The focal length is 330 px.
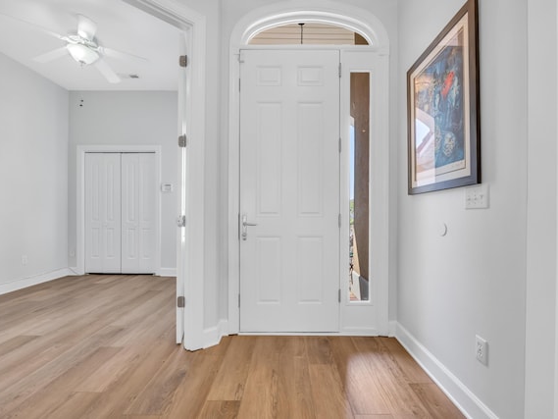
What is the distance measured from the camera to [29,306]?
3.68 m

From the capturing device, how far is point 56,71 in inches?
189

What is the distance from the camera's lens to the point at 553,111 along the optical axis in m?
1.20

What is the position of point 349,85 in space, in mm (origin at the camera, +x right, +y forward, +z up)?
(601, 2806, 1049)

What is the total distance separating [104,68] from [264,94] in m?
2.26

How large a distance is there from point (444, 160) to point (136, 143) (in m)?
5.01

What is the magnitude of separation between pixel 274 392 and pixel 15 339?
2250 mm

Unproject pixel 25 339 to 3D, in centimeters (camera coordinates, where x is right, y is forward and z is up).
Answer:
(-204, 272, -104)

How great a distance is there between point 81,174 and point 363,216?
4.87 metres

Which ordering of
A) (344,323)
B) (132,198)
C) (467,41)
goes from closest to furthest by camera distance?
(467,41), (344,323), (132,198)

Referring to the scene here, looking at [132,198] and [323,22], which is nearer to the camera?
[323,22]

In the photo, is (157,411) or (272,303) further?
(272,303)

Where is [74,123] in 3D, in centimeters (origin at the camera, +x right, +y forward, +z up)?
(-339, 559, 143)

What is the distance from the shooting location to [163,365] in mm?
2226

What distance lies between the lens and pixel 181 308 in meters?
2.58

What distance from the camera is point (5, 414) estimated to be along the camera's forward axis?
5.59ft

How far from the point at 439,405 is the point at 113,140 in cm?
570

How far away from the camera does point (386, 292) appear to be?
276cm

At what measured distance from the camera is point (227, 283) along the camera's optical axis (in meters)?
2.79

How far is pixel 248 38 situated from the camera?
2.91 metres

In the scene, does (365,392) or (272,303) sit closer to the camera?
(365,392)

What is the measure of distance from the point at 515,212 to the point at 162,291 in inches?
161

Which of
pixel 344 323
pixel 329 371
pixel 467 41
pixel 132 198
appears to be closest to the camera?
pixel 467 41
